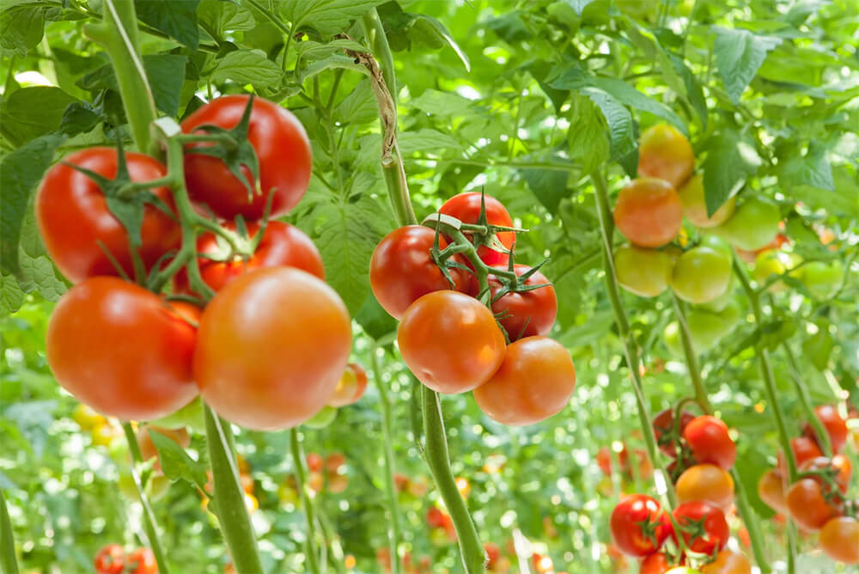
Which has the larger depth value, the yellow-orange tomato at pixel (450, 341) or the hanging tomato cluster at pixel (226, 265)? yellow-orange tomato
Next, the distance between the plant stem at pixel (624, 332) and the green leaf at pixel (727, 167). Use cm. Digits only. 17.8
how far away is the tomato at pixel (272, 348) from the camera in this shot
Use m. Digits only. 0.532
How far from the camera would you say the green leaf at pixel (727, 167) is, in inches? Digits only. 41.7
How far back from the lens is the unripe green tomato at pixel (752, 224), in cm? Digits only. 117.8
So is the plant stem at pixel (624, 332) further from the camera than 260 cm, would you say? No
